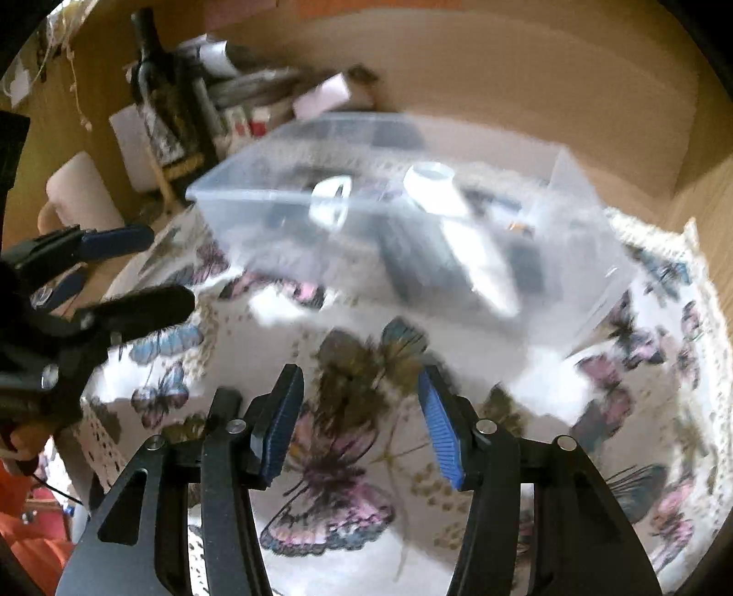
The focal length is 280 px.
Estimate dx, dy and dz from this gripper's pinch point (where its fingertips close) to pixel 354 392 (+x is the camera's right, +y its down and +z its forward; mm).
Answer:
(-3, 9, 11)

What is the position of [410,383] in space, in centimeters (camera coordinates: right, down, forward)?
(2.7, 4.1, 14.0)

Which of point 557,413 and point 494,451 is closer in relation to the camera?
point 494,451

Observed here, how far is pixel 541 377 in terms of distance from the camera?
0.429 ft

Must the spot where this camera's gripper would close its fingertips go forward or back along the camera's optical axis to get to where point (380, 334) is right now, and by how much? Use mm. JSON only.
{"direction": "forward", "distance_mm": 30}

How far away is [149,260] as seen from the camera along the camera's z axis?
0.23m

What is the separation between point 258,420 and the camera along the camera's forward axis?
0.08 meters

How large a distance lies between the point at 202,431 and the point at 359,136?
27.8 centimetres

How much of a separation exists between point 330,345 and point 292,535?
105 millimetres

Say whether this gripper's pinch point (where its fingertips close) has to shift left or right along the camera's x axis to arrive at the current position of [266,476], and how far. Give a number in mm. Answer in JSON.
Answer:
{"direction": "left", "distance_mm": 26}

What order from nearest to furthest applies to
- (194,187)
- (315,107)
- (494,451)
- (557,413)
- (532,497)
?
(494,451)
(532,497)
(557,413)
(194,187)
(315,107)

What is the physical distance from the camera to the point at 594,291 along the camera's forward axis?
0.316ft

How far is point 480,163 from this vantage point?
234 millimetres

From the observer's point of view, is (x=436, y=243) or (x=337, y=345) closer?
(x=436, y=243)

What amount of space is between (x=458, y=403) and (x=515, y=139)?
0.22 meters

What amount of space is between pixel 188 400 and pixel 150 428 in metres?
0.04

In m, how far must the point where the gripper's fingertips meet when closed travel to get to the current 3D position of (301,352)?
0.04

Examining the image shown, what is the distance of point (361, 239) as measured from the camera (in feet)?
0.44

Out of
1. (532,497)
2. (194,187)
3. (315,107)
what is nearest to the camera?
(532,497)

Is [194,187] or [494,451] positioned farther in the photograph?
[194,187]

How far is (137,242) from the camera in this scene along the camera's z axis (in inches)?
5.46

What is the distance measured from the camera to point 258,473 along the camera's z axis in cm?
6.2

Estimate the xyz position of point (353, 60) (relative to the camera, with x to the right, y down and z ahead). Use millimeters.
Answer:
(-6, -305, 257)

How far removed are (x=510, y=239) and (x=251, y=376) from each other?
149 mm

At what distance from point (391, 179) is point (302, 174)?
98mm

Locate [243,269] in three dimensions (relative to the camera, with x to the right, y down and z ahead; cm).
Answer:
(-8.8, -2.6, 20.5)

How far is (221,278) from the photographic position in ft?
0.66
